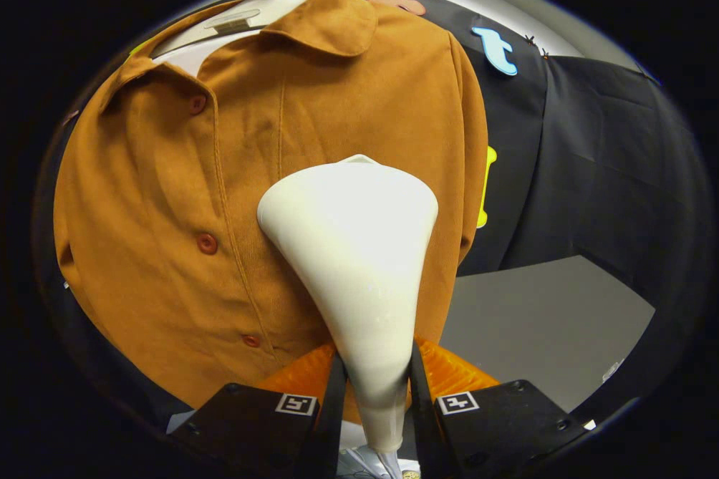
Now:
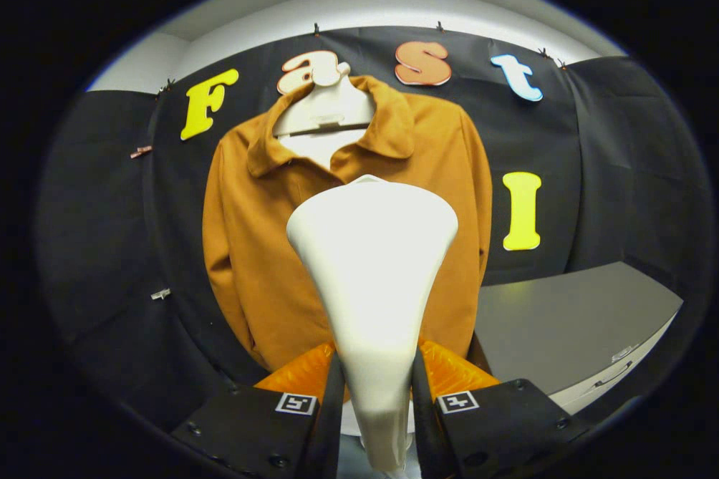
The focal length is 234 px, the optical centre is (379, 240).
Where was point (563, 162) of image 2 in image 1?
[522, 141]
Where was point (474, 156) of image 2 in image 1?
[465, 88]
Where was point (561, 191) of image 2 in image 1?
[515, 170]
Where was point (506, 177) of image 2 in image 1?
hidden
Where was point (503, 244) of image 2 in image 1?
hidden
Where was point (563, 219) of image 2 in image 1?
[512, 201]
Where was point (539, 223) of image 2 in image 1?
[488, 200]
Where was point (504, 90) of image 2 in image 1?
[477, 57]
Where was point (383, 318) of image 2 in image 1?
moved
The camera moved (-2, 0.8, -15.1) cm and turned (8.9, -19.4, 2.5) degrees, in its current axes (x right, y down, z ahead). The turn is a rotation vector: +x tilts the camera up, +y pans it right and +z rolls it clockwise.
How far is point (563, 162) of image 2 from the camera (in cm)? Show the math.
Same point in image 1: (522, 141)
Lens distortion: too large to triangulate
Estimated depth: about 67.6 cm
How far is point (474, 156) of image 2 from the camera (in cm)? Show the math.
Same point in image 1: (465, 88)
Lens distortion: too large to triangulate
Estimated depth: about 27.9 cm
